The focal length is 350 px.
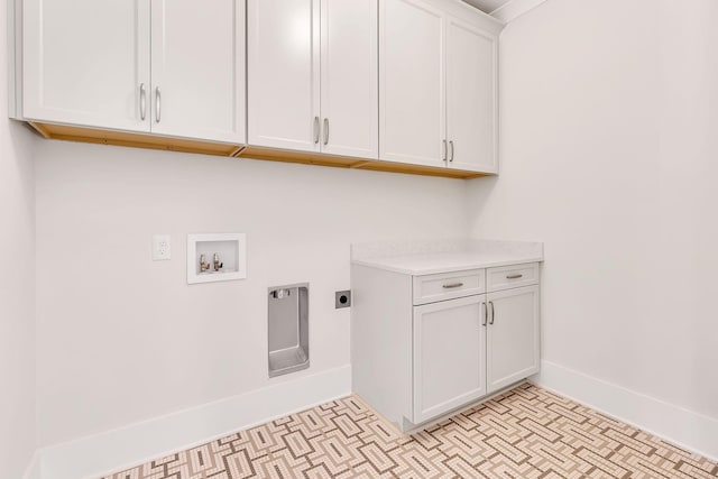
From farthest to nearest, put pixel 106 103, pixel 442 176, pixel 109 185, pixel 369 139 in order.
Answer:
pixel 442 176 → pixel 369 139 → pixel 109 185 → pixel 106 103

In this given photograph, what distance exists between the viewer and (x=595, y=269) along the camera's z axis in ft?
6.60

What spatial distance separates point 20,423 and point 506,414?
7.20 feet

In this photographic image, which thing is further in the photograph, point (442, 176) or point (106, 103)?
point (442, 176)

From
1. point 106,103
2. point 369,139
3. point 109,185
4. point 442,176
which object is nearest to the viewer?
point 106,103

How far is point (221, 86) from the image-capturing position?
4.85ft

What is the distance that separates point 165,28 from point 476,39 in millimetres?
1858

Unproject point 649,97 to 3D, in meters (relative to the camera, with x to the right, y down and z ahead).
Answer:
(1.48, -0.73, 1.77)

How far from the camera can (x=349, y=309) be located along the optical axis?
87.1 inches

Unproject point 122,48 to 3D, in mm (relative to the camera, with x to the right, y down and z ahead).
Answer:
(-876, -707, 1289)

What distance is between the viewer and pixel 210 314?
1772 mm

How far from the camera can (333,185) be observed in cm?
213

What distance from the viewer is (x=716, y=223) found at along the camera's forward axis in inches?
62.1

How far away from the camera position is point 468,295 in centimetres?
190

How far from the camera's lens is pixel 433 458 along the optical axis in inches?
63.3

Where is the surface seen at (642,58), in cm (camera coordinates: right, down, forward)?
(146, -93, 179)

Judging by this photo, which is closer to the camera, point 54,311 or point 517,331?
point 54,311

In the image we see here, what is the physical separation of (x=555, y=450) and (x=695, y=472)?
0.54 meters

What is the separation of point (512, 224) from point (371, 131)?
1239 millimetres

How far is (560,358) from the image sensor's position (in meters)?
2.20

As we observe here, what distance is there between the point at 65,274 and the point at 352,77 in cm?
159

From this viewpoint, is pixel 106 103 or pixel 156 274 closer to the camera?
pixel 106 103

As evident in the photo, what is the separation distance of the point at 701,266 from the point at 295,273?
2010 millimetres
